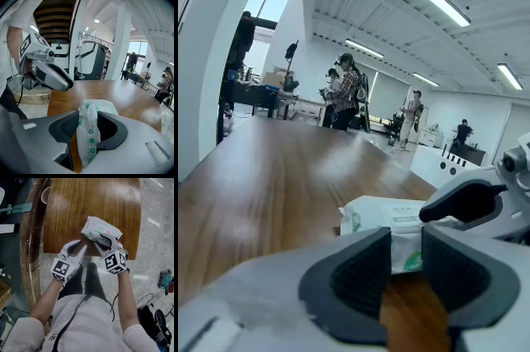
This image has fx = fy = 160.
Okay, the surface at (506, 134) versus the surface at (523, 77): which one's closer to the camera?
surface at (523, 77)
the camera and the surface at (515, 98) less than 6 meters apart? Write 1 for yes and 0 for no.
1
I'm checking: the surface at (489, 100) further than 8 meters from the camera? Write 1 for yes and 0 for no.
0
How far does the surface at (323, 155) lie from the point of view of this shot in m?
0.51
